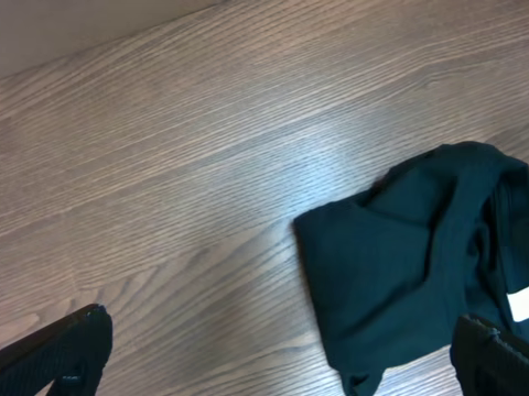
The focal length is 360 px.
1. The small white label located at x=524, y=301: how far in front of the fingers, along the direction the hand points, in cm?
About 17.3cm, forward only.
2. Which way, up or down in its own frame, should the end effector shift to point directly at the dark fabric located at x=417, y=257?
Move the gripper down.
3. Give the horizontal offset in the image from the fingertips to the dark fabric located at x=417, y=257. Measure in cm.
About 11.8cm right, I think.
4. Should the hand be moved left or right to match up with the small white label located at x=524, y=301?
Pretty sure it's right.
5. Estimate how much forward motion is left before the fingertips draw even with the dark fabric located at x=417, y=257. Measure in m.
Close to 0.193m.
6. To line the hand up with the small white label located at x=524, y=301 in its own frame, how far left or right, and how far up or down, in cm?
Go 21.3cm right and 14.9cm down.
